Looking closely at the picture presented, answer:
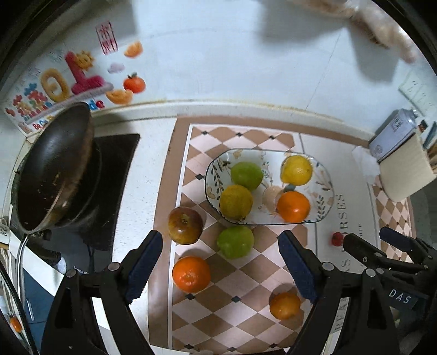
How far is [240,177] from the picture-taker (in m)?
0.289

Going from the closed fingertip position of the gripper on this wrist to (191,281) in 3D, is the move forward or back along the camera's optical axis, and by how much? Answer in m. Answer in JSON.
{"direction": "forward", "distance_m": 0.093}

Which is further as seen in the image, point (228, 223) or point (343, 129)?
point (343, 129)

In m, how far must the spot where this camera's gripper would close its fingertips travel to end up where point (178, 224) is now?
0.138

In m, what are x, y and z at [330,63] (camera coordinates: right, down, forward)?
(0.238, -0.264, 0.227)

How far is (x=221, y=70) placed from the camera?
0.978 feet

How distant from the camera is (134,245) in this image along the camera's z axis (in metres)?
0.285

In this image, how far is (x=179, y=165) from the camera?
1.163ft

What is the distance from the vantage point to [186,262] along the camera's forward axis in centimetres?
23.9

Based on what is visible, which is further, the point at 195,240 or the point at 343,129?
the point at 343,129

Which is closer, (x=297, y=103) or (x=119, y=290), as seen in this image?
(x=119, y=290)

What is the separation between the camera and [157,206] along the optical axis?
0.317 m

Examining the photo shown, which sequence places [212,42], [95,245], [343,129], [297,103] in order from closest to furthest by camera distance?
[212,42] < [95,245] < [297,103] < [343,129]

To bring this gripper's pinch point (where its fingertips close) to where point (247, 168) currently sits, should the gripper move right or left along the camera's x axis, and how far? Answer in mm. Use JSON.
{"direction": "right", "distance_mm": 49}

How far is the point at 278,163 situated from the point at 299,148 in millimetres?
92

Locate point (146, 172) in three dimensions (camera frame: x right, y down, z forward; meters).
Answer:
(-0.163, -0.030, 0.348)

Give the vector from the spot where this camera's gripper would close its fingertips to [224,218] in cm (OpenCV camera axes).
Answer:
(0.9, 2.2, 15.3)

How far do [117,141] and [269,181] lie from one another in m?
0.396

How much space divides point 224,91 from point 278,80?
13.2 cm

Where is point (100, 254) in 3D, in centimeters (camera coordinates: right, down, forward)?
(-25.0, 14.6, 26.7)

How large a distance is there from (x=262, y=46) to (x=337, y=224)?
408 mm

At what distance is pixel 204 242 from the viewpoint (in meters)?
0.294

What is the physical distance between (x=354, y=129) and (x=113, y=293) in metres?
0.629

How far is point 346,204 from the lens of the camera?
32.4 centimetres

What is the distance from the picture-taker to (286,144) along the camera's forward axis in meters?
0.383

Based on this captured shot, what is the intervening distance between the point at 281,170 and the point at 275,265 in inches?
7.36

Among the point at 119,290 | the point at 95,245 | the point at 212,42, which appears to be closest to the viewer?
the point at 119,290
